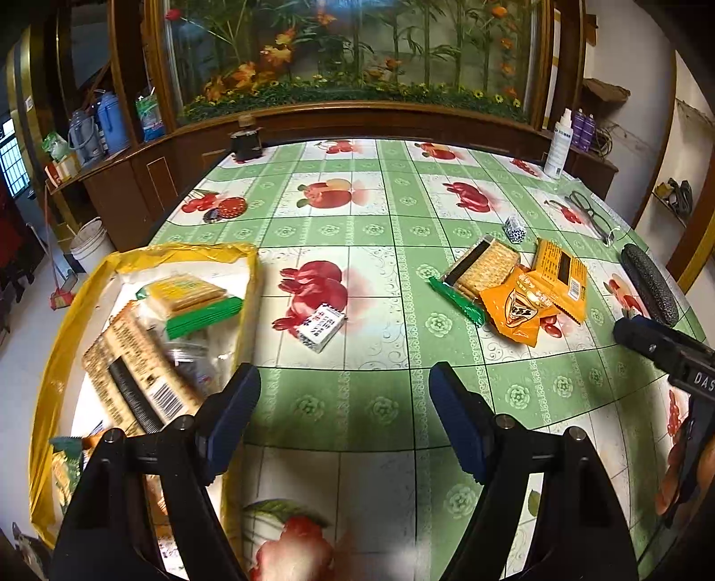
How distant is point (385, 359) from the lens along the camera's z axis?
193mm

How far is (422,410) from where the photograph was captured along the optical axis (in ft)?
0.543

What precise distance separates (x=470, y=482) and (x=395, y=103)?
1255 millimetres

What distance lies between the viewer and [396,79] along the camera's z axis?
0.924 metres

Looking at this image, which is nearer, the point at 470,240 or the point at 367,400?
the point at 367,400

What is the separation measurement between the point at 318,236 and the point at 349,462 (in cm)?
22.2

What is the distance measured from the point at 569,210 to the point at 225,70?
1.339 meters

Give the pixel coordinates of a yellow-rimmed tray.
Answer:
(58, 353)

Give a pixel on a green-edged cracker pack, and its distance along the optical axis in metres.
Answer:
[192, 300], 0.166 metres

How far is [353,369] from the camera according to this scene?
188 millimetres

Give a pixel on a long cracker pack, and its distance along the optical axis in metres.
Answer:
(134, 376), 0.120 metres

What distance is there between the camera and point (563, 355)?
0.180 meters

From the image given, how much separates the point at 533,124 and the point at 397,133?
2.437 ft

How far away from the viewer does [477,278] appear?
217 mm

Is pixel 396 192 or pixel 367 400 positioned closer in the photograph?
pixel 367 400

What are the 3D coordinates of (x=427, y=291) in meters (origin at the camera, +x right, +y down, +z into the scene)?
(0.073, -0.001, 0.235)

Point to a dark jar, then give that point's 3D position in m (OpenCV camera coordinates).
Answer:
(246, 143), at (-0.188, -0.288, 0.453)

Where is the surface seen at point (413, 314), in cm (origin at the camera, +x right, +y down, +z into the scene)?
(5.6, 1.7, 21.9)

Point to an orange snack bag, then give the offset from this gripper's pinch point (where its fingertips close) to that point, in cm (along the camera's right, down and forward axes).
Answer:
(521, 306), offset (14.8, -2.3, 6.5)

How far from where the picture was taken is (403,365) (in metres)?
0.189

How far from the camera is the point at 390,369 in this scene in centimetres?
18.7

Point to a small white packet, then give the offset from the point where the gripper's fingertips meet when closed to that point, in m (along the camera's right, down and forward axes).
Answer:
(321,326), offset (-0.016, -0.011, 0.066)

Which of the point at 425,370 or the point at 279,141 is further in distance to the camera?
the point at 279,141
